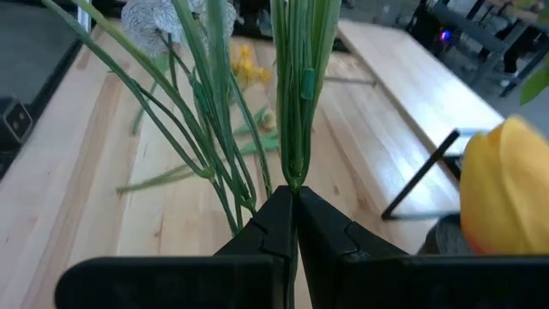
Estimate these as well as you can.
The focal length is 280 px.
In the actual world, pixel [546, 113] is how far from pixel [409, 124]?
Answer: 12.7 feet.
Let me know whether pixel [494, 121] is farther from the camera than 0.6 feet.
Answer: Yes.
Calculate the distance from pixel [494, 47] to pixel [51, 81].
Answer: 12.1 feet.
Work out how far pixel [546, 113] is from the camera's viewpoint.
Answer: 9.9 feet.
How far off is pixel [429, 25] from pixel [479, 18]?
Answer: 1.8 feet.
Pixel [51, 81]: more than 4 feet from the lens or not?
Answer: No.
Is pixel [409, 124] further away from the camera than pixel [494, 47]?
Answer: No.
